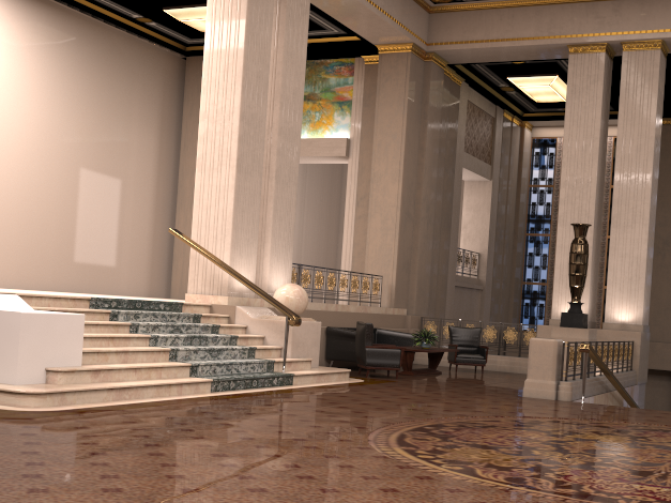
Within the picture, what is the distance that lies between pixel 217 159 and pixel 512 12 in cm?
774

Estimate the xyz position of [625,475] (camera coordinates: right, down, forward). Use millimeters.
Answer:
(2066, 1596, 6528)

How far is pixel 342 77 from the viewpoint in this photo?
805 inches

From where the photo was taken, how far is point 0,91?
17.2 metres

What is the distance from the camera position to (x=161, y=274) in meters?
21.2

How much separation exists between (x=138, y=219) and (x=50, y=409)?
12.5 m

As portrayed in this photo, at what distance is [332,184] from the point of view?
92.0ft

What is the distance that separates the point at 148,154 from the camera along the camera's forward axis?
68.0 ft

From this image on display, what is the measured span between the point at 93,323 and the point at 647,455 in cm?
612

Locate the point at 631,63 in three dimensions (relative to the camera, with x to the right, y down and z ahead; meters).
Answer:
(5.54, -3.50, 17.52)

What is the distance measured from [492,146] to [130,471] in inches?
757

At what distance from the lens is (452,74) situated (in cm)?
2074

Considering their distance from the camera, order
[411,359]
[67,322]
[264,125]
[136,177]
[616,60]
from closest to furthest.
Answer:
[67,322] < [264,125] < [411,359] < [616,60] < [136,177]

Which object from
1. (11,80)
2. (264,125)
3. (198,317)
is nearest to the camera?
(198,317)

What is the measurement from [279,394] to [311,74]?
37.3 ft

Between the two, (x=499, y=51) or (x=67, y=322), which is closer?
(x=67, y=322)

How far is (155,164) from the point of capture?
21.0 metres

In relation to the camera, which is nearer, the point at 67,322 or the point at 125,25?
the point at 67,322

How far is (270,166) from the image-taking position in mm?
14637

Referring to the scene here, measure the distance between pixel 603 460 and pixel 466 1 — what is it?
13.4m

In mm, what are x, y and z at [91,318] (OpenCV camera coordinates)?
(-2805, 779, 11053)

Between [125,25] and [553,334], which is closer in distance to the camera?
[553,334]

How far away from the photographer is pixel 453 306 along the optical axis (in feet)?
70.6
